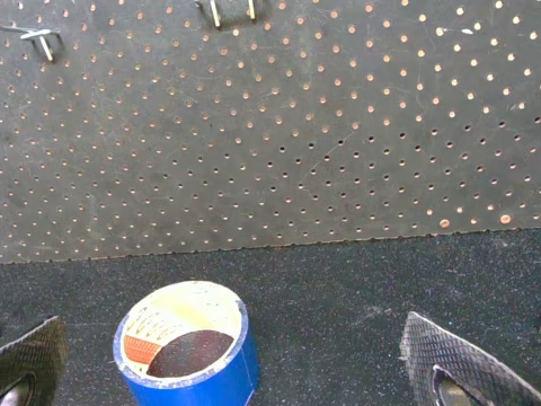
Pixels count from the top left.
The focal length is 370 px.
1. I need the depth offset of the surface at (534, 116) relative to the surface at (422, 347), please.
8.7 in
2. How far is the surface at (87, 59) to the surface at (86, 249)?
8.2 in
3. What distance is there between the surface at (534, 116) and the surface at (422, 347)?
11.7 in
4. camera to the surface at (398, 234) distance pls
14.5 in
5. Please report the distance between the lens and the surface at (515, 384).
2.7 in
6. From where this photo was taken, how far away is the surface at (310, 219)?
14.4 in
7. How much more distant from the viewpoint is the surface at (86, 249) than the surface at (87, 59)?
3.7 in
